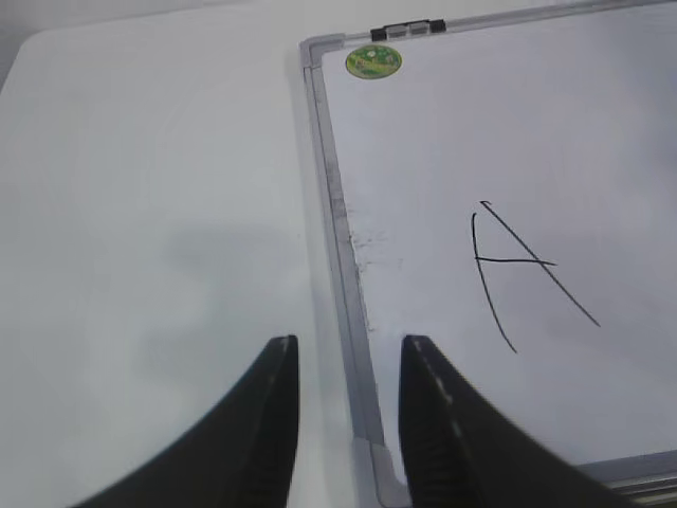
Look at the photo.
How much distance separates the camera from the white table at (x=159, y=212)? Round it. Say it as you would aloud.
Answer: forty-one centimetres
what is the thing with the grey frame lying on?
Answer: table
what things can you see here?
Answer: whiteboard, green oval sticker, white table, black gripper fingers
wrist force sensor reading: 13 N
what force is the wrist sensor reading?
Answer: 13 newtons
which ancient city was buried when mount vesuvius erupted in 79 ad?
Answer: pompeii was buried by the eruption, along with nearby herculaneum.
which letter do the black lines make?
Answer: a
